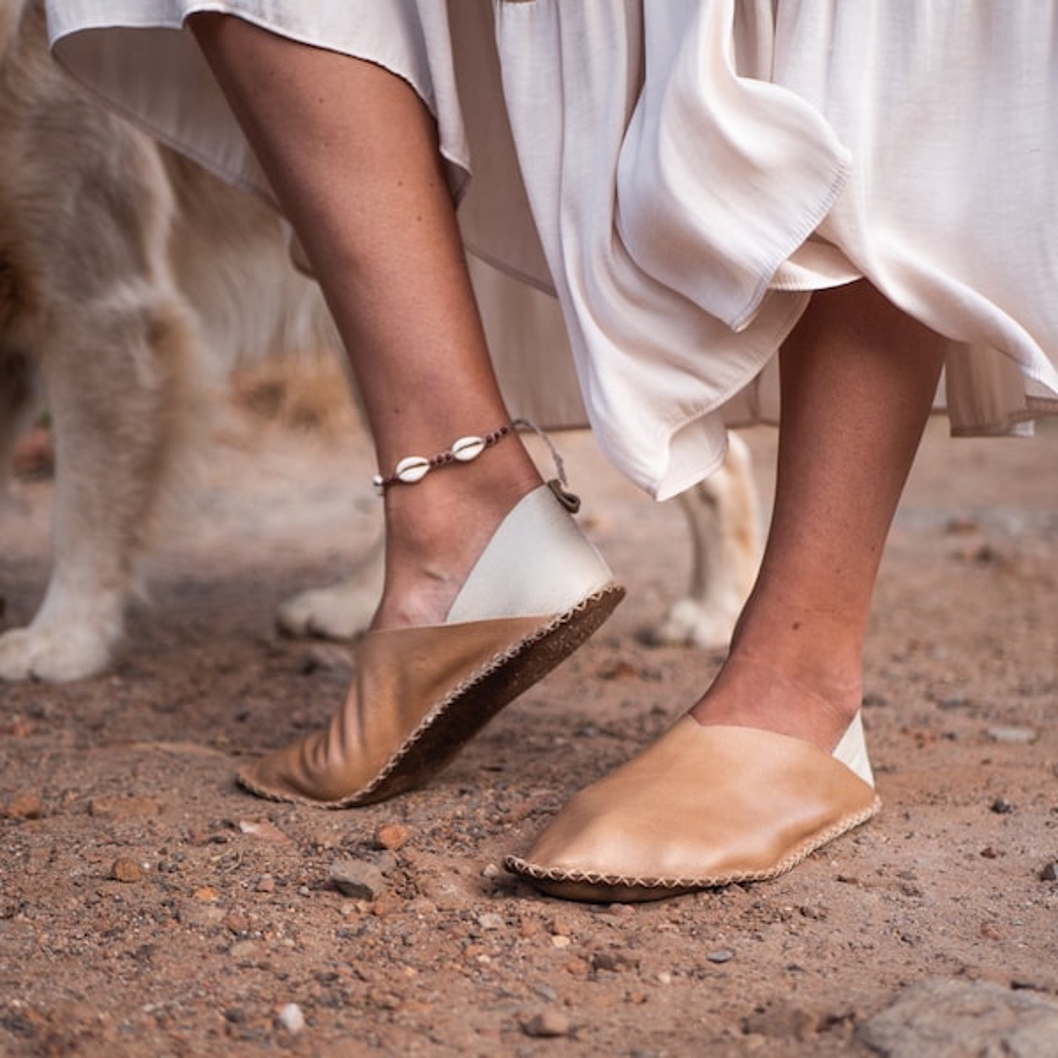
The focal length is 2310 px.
Give me the depth of the stitched leather sole at (464, 707). I need it in centimeters. 112.5 cm
need width of the shell anklet
I need it in centimeters. 1.3 cm
